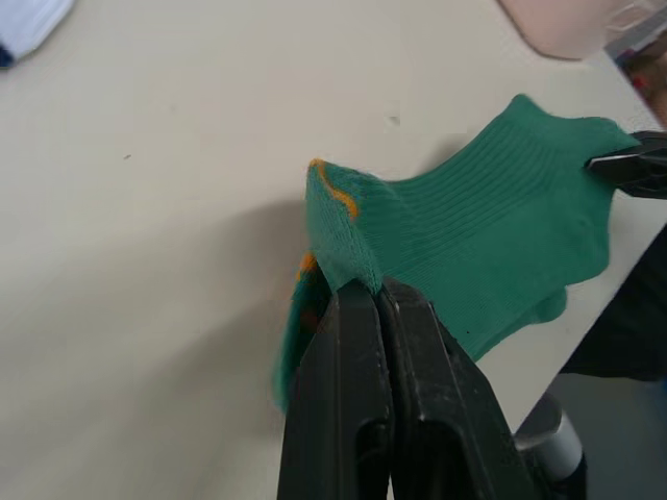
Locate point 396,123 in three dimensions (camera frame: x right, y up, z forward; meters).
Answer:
(0.037, 0.075, 0.246)

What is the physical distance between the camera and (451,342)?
0.070 meters

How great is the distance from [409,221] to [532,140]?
3.33 inches

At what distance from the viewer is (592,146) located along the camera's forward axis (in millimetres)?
199

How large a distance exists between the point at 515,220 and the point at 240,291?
0.128 meters

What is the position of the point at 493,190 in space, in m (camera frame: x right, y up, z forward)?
(0.074, 0.027, 0.189)

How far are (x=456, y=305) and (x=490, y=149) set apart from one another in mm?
81

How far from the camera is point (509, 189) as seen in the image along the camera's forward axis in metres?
0.192

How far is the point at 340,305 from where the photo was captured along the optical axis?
0.075 metres

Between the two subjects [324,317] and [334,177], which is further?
[334,177]

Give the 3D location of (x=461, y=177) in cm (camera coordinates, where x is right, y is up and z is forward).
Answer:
(5.8, 3.3, 18.8)

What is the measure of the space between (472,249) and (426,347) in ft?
0.392

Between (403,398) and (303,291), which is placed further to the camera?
(303,291)

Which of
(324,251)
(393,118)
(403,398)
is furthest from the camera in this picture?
(393,118)

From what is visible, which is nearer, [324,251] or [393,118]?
[324,251]

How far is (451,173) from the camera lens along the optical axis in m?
0.190

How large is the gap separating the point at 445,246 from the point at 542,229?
0.060 m

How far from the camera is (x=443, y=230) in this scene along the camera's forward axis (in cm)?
17.2

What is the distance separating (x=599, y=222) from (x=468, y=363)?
7.15 inches

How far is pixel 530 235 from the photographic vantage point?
19.2 centimetres

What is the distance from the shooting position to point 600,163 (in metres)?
0.199

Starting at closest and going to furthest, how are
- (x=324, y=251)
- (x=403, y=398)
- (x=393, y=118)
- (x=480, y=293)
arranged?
(x=403, y=398), (x=324, y=251), (x=480, y=293), (x=393, y=118)

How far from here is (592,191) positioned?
0.203 meters
